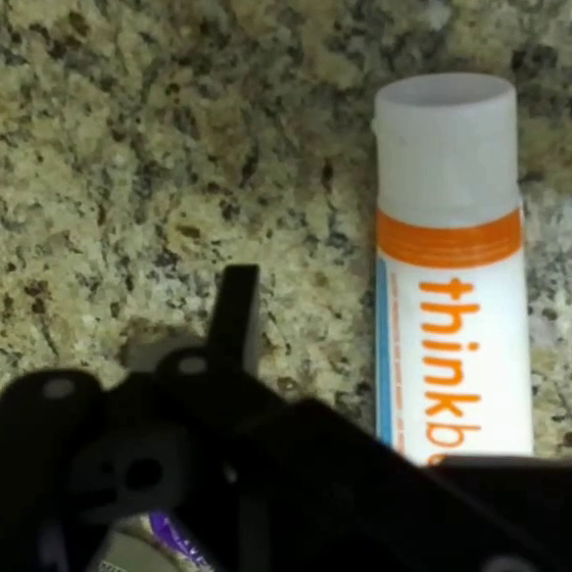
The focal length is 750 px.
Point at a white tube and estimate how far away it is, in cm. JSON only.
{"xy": [450, 267], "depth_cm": 18.3}
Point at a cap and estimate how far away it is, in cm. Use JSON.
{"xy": [446, 113], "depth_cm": 17.1}
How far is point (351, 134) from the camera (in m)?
0.21
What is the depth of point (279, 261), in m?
0.23
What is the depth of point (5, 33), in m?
0.23
